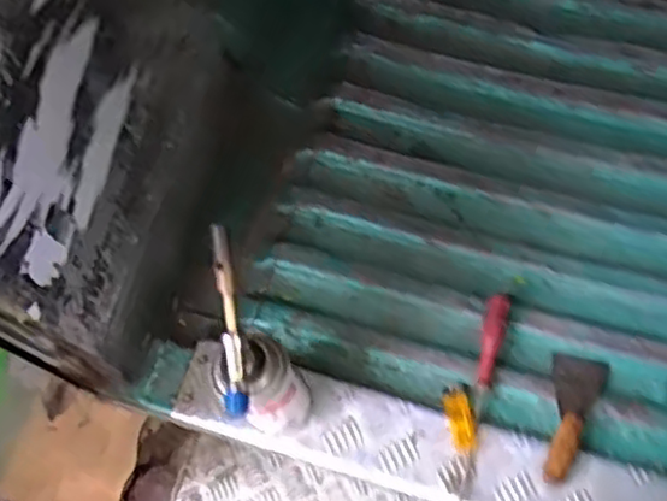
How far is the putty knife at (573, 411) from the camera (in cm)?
80.4
